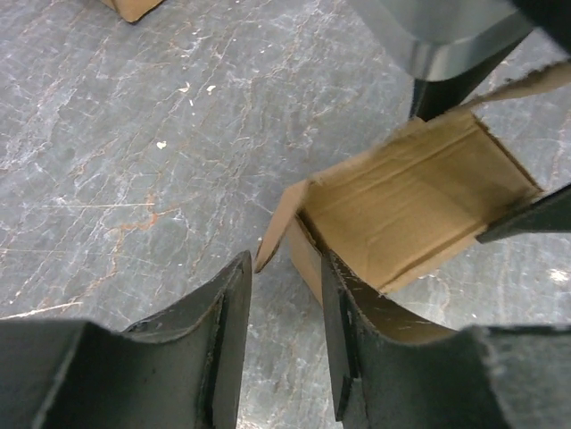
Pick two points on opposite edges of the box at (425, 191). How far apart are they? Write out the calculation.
Physical size ~ 6.7 cm
Opposite edges: (394, 133), (459, 252)
Size in the image = sqrt((459 - 394)**2 + (252 - 133)**2) = 136 px
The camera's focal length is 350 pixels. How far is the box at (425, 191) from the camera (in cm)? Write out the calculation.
Distance from the camera = focal length * physical size / size in the image = 350 * 6.7 / 136 = 17.2 cm
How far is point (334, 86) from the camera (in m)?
0.322
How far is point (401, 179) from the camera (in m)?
0.173
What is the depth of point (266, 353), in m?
0.238
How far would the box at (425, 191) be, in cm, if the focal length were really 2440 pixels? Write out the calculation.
Distance from the camera = focal length * physical size / size in the image = 2440 * 6.7 / 136 = 120.2 cm
